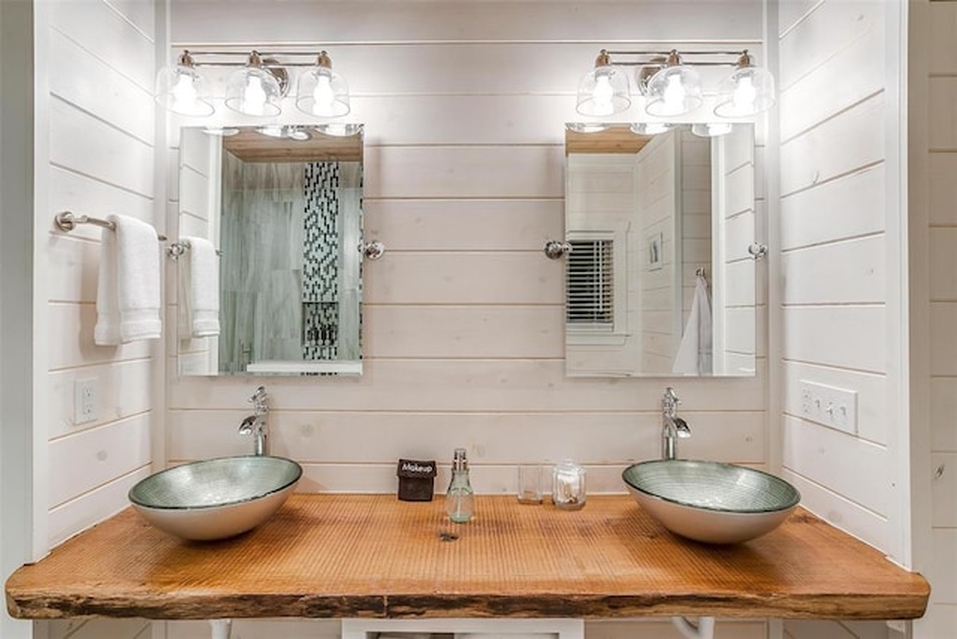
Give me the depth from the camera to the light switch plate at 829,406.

around 154.3 cm

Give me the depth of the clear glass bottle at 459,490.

around 159.1 cm

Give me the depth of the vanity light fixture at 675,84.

around 167.2 cm

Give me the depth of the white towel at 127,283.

around 151.5 cm

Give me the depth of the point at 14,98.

around 133.1 cm

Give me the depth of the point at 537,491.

around 172.0 cm

